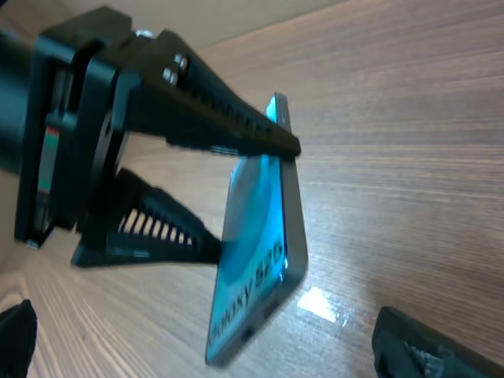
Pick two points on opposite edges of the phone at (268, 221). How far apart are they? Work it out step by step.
True size ≈ 6.9 cm
Endpoints: (252, 335), (277, 158)
Apparent size = √((277 − 252)² + (335 − 158)²) = 179 px
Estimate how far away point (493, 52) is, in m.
0.283
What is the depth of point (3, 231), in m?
0.739
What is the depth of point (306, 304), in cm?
27.3
